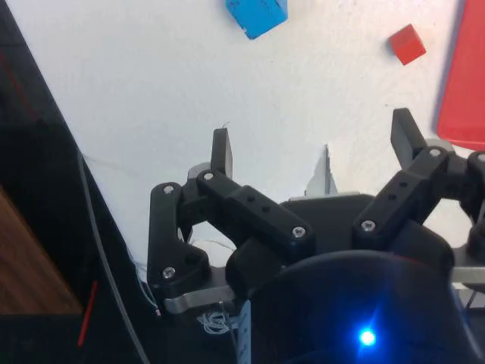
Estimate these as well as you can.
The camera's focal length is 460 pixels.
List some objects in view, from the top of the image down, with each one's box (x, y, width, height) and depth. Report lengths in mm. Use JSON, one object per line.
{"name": "blue block", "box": [226, 0, 62, 39], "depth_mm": 492}
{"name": "red plastic tray", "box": [437, 0, 48, 150], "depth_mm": 640}
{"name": "red cube", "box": [390, 24, 36, 41], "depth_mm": 540}

